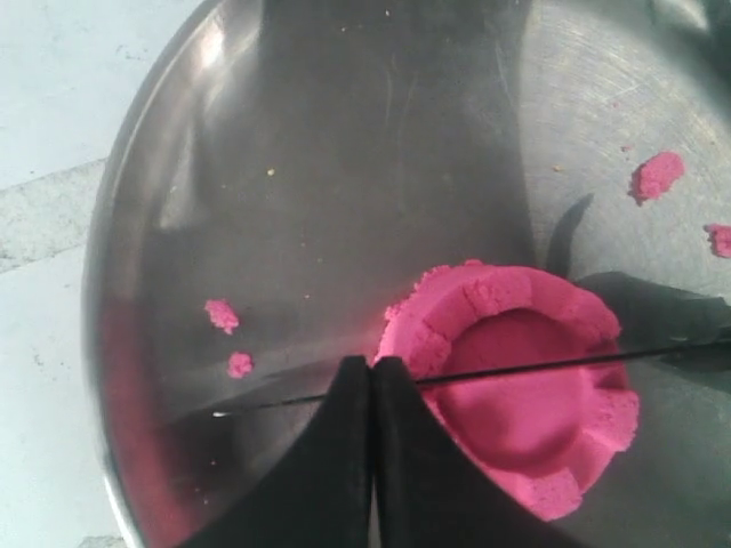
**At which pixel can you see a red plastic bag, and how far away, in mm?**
I can't spot any red plastic bag.

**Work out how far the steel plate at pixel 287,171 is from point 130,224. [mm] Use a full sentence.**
As the crow flies, the steel plate at pixel 287,171 to point 130,224 is 46 mm.

